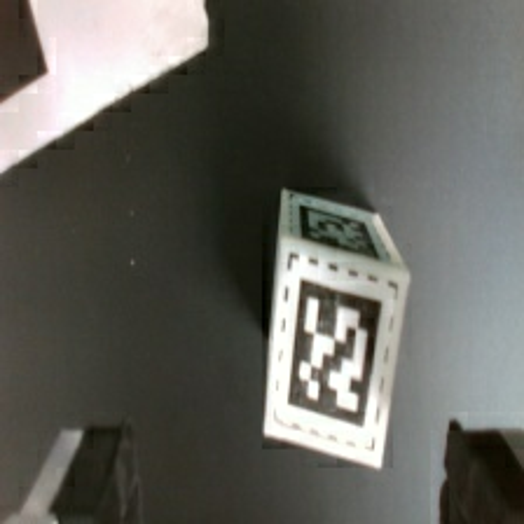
[request] Find the distance between the block @ (342, 281) and the camera. [metres] Round it. Number only.
[reply] 0.09
[request] In the real world, how wide is the block @ (342, 281)? [metres] Round it. Number only.
[reply] 0.03
